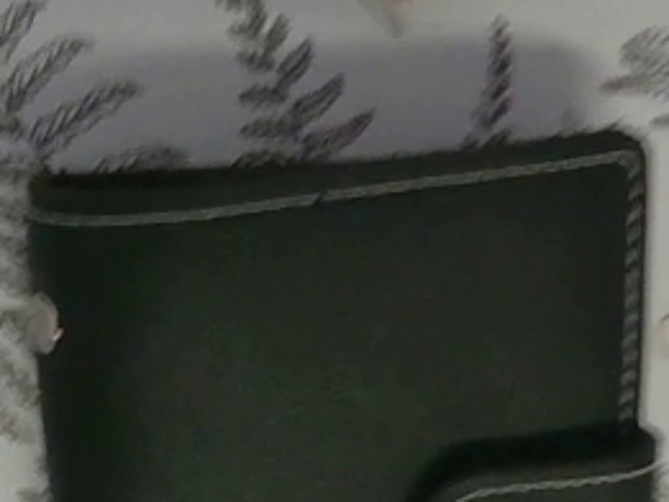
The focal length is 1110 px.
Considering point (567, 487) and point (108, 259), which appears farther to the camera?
point (567, 487)

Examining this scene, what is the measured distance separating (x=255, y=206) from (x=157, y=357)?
0.067 feet

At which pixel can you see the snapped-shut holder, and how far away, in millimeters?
(334, 357), 135 millimeters

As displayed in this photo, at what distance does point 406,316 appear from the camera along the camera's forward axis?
13.6cm

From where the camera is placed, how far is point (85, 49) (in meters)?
0.132

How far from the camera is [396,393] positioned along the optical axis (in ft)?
0.455

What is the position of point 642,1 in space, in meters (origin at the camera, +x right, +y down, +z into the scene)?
(0.043, -0.035, 0.151)

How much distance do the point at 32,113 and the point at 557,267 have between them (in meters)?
0.067

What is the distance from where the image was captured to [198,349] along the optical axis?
0.130m

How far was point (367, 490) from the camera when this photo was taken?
0.141 meters

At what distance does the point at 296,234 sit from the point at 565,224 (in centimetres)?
3.6

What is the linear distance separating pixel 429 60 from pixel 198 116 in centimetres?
3.1

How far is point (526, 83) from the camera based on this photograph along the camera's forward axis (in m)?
0.150

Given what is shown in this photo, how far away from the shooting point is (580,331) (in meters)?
0.145

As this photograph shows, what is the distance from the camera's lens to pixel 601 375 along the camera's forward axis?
0.148 meters

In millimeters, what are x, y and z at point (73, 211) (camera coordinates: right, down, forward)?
(-28, -4, 124)
